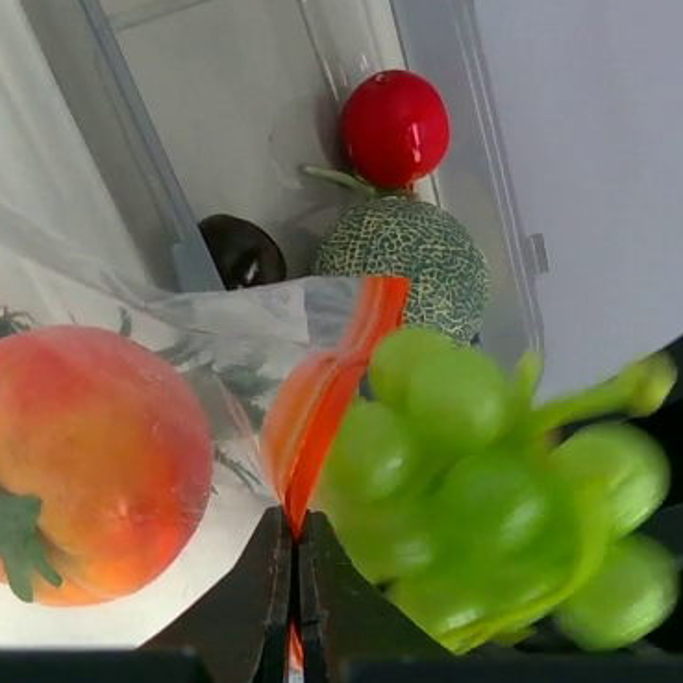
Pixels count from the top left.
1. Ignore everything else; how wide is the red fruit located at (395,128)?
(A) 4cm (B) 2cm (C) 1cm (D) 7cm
D
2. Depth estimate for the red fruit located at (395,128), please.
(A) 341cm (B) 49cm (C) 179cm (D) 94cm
B
